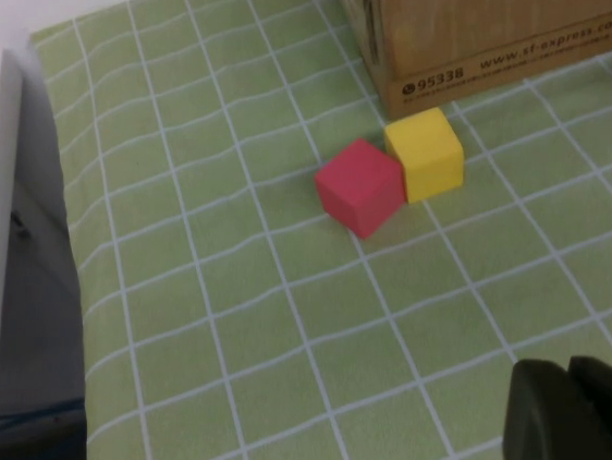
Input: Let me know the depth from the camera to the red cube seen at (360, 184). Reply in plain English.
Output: Maybe 0.393 meters.
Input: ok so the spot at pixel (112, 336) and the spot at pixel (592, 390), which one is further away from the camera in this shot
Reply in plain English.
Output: The spot at pixel (112, 336), by depth.
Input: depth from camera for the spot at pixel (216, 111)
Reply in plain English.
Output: About 0.510 meters from the camera.
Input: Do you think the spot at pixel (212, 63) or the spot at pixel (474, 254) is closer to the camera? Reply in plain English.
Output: Going with the spot at pixel (474, 254).
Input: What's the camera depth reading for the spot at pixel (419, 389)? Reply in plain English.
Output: I'd estimate 0.353 meters.
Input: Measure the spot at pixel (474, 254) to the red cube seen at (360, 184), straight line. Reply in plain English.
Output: The distance is about 0.080 meters.
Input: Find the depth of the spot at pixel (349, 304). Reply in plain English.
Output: About 0.390 meters from the camera.
